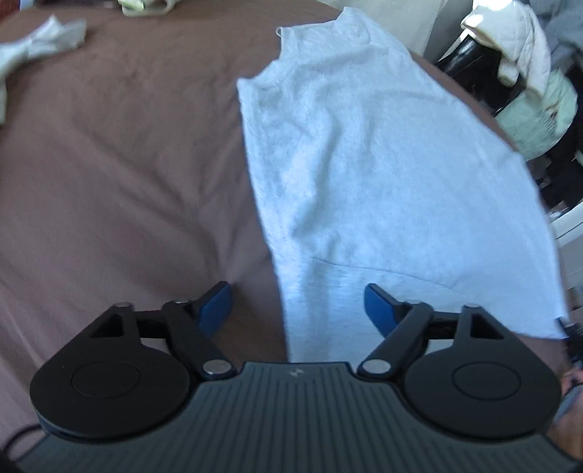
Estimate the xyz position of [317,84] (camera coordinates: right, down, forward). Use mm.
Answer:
(25, -165, 283)

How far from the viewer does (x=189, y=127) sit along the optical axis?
203 millimetres

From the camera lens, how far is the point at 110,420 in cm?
3.7

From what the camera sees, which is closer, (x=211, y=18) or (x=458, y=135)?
(x=211, y=18)

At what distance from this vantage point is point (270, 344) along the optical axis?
154 millimetres

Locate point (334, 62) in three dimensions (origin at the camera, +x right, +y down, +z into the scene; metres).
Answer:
(0.052, -0.226, 0.319)

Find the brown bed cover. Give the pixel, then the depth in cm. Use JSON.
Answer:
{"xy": [120, 163], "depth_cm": 16.4}

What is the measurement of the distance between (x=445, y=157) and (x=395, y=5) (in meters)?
0.745

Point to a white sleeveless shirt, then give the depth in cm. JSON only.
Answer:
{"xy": [364, 163], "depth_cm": 25.4}

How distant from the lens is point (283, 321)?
16.4 centimetres

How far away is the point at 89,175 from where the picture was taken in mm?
150

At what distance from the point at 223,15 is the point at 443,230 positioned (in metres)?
0.442

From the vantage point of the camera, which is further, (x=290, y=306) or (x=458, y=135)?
(x=458, y=135)

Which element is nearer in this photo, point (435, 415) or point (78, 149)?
point (435, 415)

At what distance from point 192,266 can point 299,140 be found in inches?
5.69

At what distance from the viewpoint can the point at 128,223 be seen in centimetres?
15.0

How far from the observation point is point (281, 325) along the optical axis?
162mm

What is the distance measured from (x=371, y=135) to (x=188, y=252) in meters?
0.223

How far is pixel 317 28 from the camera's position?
344 mm
